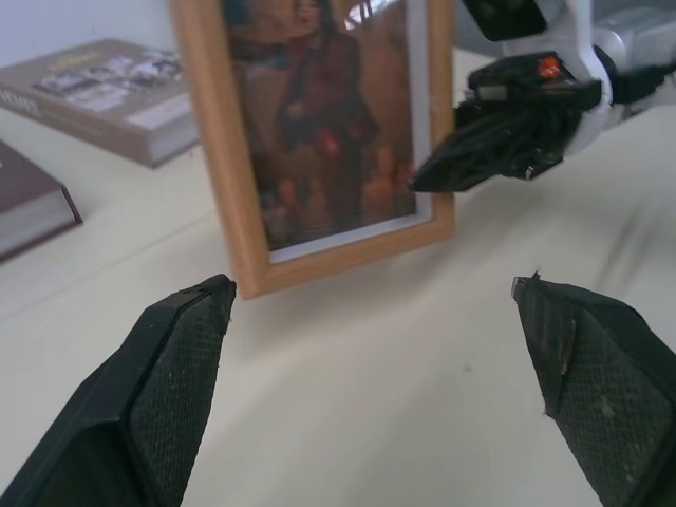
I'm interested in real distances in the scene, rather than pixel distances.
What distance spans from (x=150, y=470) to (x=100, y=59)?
1.821 feet

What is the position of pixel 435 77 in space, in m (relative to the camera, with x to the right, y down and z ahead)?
(0.047, -0.085, 0.198)

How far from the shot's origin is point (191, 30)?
15.3cm

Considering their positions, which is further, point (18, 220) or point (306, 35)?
point (18, 220)

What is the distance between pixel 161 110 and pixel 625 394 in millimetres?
415

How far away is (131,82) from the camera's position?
0.433 meters

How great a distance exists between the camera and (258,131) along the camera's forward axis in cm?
18.3

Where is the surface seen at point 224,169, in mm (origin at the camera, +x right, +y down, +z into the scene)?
(-49, -37, 179)

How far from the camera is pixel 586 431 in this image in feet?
0.244

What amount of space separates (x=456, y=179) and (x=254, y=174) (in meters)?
0.101

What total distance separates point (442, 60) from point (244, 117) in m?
0.096

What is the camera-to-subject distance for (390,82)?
197 millimetres

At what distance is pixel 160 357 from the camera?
0.066 meters

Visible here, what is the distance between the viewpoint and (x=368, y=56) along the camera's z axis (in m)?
0.189

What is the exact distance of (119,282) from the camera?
10.64 inches

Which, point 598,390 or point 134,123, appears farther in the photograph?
point 134,123

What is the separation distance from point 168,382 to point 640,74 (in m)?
0.275

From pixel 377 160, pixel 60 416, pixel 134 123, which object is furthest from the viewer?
pixel 134 123

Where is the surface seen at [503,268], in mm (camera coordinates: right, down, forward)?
(113, 9, 284)

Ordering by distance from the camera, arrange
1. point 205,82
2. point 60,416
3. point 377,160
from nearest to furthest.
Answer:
1. point 60,416
2. point 205,82
3. point 377,160

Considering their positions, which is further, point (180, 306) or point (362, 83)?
point (362, 83)

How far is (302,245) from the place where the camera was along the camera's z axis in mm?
211

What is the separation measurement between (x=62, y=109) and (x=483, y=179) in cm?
40.8
